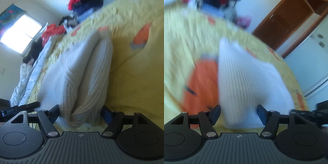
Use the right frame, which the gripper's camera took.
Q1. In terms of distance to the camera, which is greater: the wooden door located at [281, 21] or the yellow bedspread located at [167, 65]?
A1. the wooden door

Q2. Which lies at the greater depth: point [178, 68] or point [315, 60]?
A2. point [315, 60]

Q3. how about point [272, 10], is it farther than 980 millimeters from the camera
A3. yes

